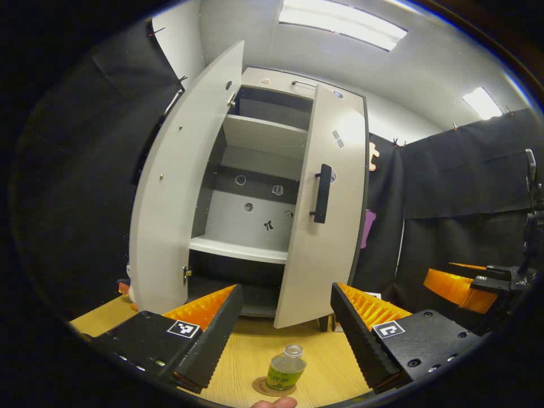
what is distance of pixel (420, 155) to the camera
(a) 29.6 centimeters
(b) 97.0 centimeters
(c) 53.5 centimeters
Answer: b
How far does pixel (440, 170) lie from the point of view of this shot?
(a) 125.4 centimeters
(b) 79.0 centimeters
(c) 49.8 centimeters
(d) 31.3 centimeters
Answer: b
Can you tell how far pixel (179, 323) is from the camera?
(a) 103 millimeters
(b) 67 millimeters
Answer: b
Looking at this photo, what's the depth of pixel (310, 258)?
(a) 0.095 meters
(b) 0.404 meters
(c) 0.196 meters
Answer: b
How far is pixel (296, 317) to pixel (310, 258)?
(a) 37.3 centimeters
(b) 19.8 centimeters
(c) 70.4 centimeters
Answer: b
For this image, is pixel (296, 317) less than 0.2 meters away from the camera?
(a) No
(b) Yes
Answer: a
